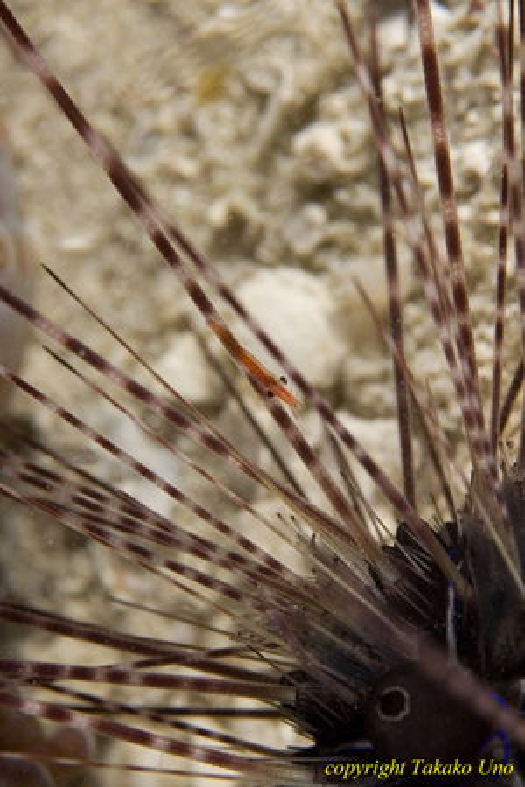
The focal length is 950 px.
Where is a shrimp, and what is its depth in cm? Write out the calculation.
Position in the image: (256, 368)
Edge pixels: (210, 324), (296, 408)
Size in pixels = sqrt((296 - 210)^2 + (408 - 324)^2) = 120 px
Real size: about 1.7 cm
Depth = focal length * real size / size in pixels = 950 * 1.7 / 120 = 13.5 cm
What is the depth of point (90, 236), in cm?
16.1
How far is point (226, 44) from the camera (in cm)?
15.8
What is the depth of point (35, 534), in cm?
16.0
